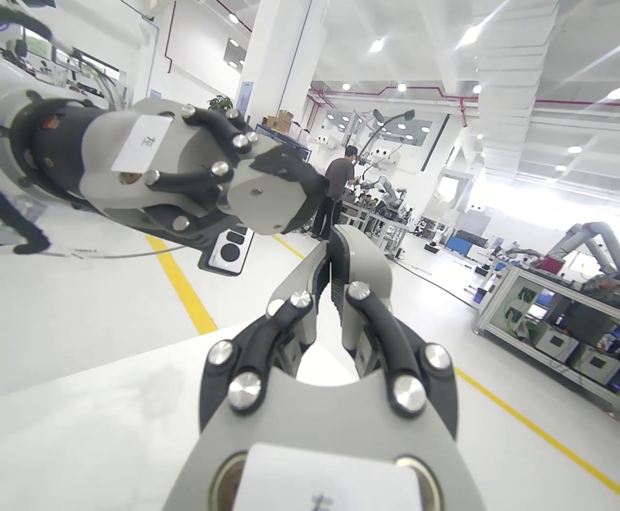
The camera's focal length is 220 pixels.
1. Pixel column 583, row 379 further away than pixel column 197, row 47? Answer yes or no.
No
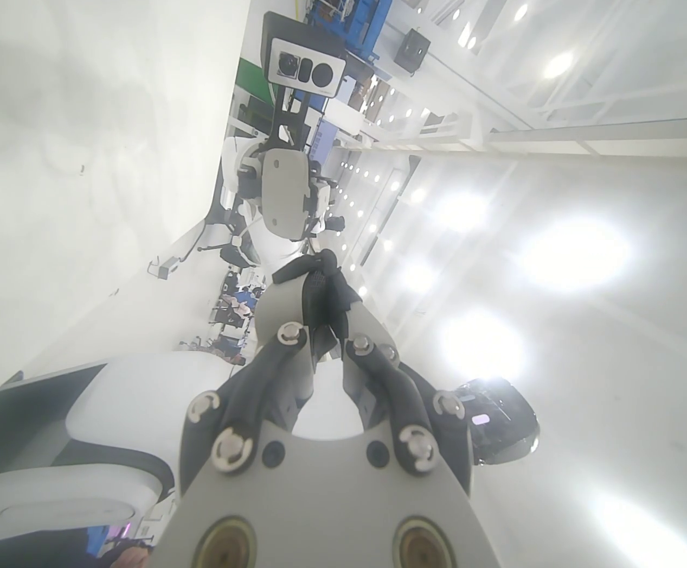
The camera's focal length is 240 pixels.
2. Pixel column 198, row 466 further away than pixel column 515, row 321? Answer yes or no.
No
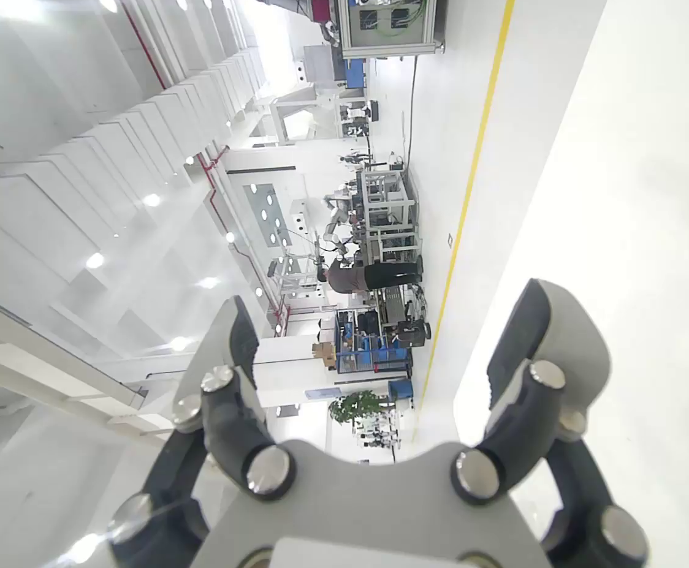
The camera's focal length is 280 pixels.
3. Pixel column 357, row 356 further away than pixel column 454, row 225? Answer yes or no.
Yes
